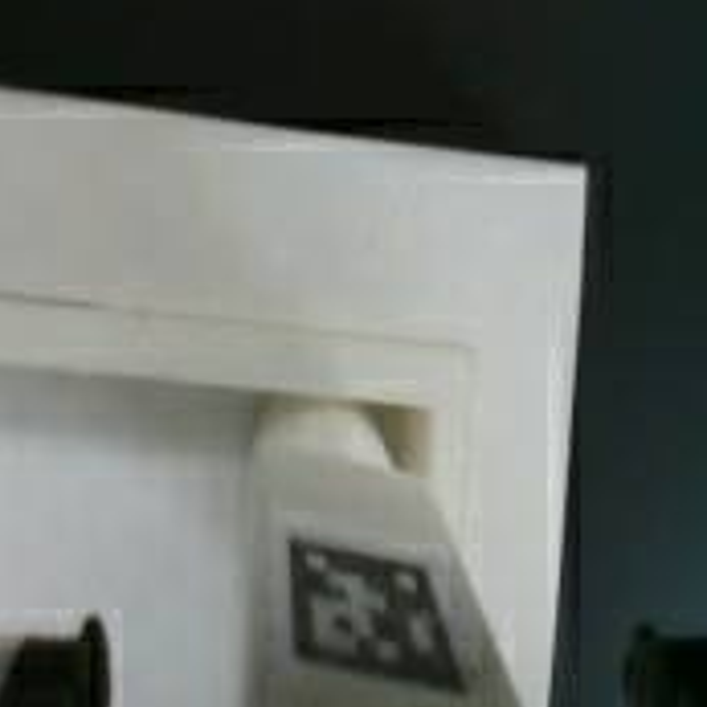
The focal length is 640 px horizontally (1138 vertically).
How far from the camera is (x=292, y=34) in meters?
0.14

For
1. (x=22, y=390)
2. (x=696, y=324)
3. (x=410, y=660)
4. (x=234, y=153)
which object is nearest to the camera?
(x=410, y=660)

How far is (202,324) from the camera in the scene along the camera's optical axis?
116mm

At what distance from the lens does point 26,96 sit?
0.355 ft

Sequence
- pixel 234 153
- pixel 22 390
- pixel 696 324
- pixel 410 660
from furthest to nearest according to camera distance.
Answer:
1. pixel 696 324
2. pixel 22 390
3. pixel 234 153
4. pixel 410 660

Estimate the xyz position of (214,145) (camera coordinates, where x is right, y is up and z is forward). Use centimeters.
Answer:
(-2.5, 2.1, 11.3)

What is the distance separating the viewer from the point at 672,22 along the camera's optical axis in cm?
15.2

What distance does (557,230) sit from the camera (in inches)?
4.89

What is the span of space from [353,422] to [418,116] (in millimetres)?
44

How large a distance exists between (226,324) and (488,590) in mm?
59

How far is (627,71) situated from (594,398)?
0.04m

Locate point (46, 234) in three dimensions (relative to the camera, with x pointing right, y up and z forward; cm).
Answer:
(-5.3, 1.2, 11.0)

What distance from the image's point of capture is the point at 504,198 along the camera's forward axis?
0.12 m

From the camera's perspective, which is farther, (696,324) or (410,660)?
(696,324)

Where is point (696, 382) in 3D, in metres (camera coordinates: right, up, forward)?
(0.084, -0.004, 0.162)

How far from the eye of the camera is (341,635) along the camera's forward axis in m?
0.08

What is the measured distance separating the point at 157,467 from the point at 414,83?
7.5 centimetres

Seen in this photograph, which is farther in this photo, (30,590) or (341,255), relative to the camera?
(30,590)

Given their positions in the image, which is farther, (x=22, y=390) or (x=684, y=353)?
(x=684, y=353)

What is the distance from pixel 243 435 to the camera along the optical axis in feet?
0.48

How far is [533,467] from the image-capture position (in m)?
0.13

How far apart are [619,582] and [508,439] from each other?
5.8 centimetres

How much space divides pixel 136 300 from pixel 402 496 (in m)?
0.05
